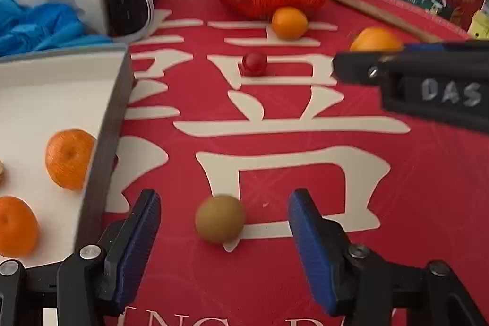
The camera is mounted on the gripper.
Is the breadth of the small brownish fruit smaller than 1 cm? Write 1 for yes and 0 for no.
0

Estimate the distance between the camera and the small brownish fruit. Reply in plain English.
Looks like 13.7 cm.

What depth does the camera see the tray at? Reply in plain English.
About 16.9 cm from the camera.

